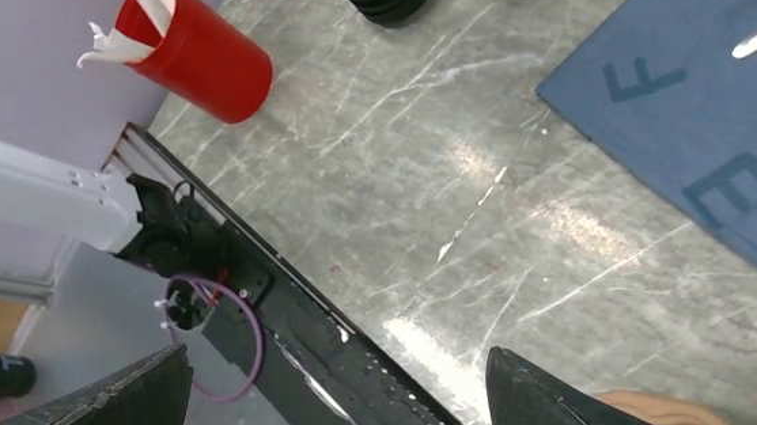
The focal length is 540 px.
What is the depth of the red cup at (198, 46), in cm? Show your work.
Real span ≈ 10.0 cm
Edge pixels: (166, 86), (222, 18)
Apparent span = √((222 - 166)² + (86 - 18)²) = 88 px
Depth = focal length × real span / apparent span = 540 × 10.0 / 88 = 61.4 cm
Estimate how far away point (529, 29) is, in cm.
50.7
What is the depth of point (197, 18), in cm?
56.6
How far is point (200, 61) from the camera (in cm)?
58.6
